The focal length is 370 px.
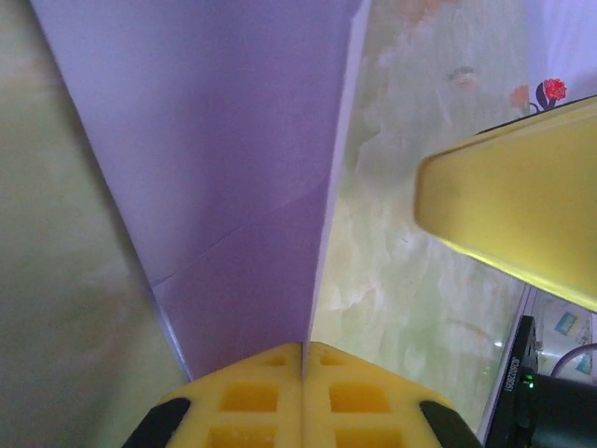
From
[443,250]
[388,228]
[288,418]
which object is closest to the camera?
[288,418]

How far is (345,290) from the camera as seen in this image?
12.7cm

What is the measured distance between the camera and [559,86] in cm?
48.1

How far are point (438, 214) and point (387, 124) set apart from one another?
0.290ft

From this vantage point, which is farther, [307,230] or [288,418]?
[307,230]

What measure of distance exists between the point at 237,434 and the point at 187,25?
7.9 cm

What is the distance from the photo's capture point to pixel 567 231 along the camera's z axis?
0.061 m

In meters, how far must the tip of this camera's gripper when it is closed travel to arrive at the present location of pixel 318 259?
0.028

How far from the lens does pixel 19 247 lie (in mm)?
56

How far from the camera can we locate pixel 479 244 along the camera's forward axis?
0.070 meters

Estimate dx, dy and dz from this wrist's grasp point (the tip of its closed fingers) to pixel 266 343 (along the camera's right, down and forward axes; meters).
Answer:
(-0.010, 0.002, 0.000)

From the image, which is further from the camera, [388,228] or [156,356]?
[388,228]

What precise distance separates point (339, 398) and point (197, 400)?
0.027 metres

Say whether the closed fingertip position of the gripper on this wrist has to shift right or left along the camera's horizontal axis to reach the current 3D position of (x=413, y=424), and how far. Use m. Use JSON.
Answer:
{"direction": "right", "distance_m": 0.017}

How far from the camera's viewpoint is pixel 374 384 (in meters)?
0.070

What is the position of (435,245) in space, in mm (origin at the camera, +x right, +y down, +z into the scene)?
(73, 11, 194)

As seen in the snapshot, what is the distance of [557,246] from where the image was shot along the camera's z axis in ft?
0.204

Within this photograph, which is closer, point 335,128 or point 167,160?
point 167,160

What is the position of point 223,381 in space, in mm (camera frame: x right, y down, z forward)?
(-14, 30, 70)

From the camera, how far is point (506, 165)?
6.6 centimetres

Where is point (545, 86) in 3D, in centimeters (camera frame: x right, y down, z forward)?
(33.3, -18.5, 49.0)

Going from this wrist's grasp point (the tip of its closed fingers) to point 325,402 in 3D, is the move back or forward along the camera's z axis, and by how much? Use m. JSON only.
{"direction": "back", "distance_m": 0.032}

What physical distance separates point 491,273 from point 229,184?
26.8 cm

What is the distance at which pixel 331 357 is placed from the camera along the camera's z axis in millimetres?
81

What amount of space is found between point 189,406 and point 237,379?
0.45 inches

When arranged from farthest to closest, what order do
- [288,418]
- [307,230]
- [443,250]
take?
[443,250] → [307,230] → [288,418]

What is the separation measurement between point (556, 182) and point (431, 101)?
14.6cm
